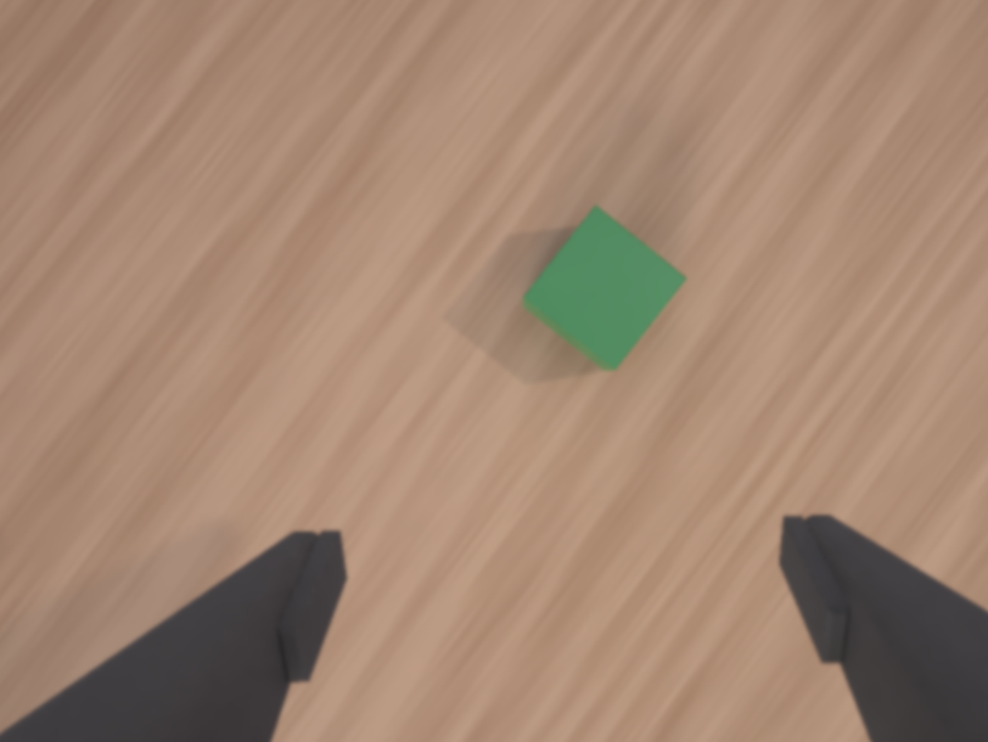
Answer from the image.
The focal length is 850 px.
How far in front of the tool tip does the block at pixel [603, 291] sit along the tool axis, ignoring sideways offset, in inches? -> Close to 4.3in.
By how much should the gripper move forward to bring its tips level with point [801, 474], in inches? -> About 4.7in along the axis.
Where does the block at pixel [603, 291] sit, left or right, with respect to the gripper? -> I'm going with right.
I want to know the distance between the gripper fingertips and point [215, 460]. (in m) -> I'd put it at 0.155m.
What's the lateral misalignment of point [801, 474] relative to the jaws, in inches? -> Estimate: 2.6in to the right.
